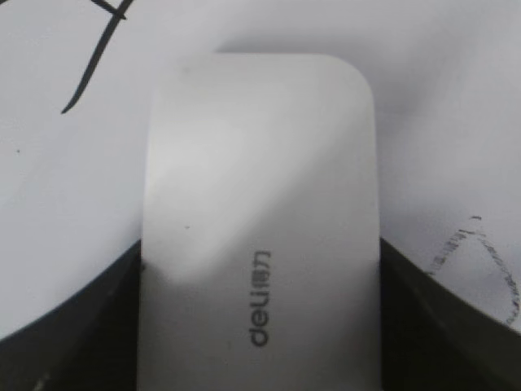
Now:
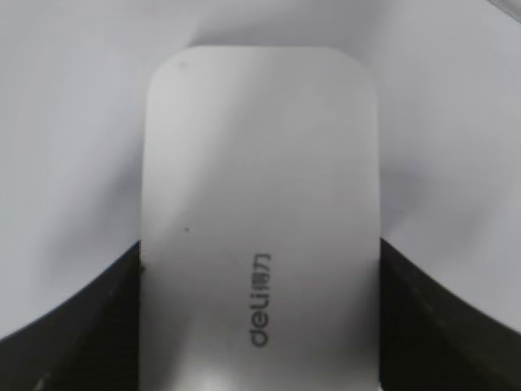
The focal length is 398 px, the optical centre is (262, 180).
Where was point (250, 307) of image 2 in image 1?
moved
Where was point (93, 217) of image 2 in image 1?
hidden
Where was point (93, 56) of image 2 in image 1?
[498, 174]
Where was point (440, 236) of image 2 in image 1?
out of view
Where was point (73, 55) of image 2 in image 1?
[482, 169]
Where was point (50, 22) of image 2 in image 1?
[469, 136]
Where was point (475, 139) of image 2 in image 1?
out of view
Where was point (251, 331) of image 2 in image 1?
moved
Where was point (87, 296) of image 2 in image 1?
on the gripper
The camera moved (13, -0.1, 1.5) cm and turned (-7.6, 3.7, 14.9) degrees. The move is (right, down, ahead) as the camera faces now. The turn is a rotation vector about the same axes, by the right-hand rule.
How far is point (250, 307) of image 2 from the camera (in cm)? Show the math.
Match in image 1: it moved, so can't triangulate
Estimated depth ≈ 9.9 cm
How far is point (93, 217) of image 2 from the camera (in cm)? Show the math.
Match in image 1: hidden, so can't triangulate
Estimated depth ≈ 13.8 cm
